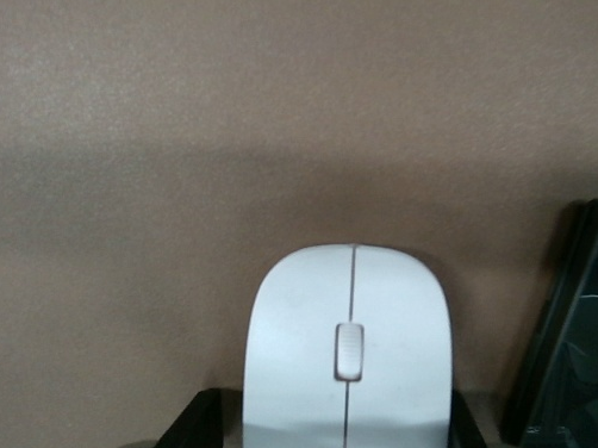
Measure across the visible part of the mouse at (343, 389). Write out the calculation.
Physical size ≈ 5.3 cm
Opposite edges: (243, 389), (450, 389)
Size in the image = 450 - 243 = 207 px
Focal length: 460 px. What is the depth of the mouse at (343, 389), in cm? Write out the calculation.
Depth = focal length × physical size / size in the image = 460 × 5.3 / 207 = 11.8 cm
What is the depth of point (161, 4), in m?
0.12
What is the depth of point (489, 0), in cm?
12.1
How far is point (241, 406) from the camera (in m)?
0.14
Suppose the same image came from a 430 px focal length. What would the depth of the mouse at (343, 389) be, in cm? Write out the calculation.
Depth = focal length × physical size / size in the image = 430 × 5.3 / 207 = 11.0 cm
